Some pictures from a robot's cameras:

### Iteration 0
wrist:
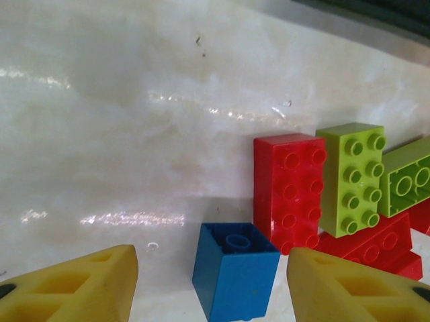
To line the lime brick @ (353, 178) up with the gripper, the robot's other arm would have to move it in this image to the left.

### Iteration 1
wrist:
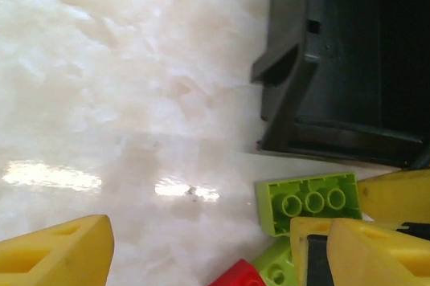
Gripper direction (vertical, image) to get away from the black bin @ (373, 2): down.
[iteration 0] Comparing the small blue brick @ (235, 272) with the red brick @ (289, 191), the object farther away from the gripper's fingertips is the red brick.
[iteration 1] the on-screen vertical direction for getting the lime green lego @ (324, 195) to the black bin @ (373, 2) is up
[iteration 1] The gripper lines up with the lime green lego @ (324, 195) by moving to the right.
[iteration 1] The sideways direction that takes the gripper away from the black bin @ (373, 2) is left.
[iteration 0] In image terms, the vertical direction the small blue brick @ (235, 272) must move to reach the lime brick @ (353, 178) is up.
